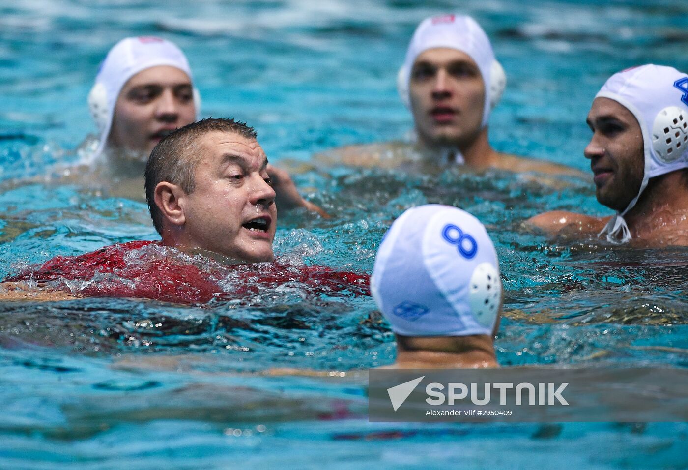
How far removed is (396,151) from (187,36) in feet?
34.0

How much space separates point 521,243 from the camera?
34.3 feet

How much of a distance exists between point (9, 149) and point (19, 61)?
22.2 feet

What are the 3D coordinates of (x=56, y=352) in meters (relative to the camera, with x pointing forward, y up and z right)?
(7.02, -0.46, -1.13)

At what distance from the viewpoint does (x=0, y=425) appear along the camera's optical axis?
6.01 meters

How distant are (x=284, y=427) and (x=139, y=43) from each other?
852cm

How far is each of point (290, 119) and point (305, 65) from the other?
4.46 meters

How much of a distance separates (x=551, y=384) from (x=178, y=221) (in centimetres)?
259

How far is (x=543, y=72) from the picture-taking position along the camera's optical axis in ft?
75.6

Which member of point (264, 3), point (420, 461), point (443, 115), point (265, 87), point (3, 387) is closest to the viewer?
point (420, 461)

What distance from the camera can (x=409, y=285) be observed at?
231 inches

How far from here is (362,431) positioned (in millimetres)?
5906

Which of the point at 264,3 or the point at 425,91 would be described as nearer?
the point at 425,91

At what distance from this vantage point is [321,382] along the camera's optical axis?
21.5ft

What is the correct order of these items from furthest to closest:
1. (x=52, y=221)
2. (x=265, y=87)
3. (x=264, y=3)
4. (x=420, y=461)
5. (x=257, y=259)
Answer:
1. (x=264, y=3)
2. (x=265, y=87)
3. (x=52, y=221)
4. (x=257, y=259)
5. (x=420, y=461)

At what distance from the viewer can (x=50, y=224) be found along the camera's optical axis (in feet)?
36.9

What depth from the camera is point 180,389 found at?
21.1 ft

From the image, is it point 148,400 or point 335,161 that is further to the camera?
point 335,161

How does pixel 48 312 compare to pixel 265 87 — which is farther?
pixel 265 87

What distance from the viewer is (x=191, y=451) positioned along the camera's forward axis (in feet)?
18.8

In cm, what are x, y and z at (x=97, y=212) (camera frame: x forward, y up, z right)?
(1217, 15, -168)

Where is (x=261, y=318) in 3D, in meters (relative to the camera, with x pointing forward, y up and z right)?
(7.48, -0.35, -0.35)

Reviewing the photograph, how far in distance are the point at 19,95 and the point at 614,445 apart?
15638mm
